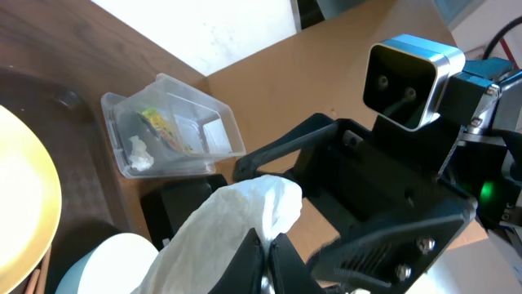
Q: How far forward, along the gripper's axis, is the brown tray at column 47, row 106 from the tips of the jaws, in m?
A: 0.228 metres
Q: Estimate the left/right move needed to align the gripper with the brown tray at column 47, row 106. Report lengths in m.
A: 0.255 metres left
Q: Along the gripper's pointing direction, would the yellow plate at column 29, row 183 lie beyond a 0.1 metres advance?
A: yes
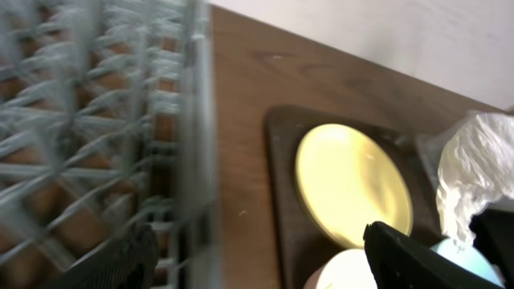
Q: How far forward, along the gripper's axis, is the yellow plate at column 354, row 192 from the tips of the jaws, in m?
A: 0.228 metres
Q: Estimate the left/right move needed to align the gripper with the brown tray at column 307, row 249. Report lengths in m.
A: 0.055 metres right
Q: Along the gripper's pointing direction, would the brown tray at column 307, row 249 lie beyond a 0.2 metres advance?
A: no
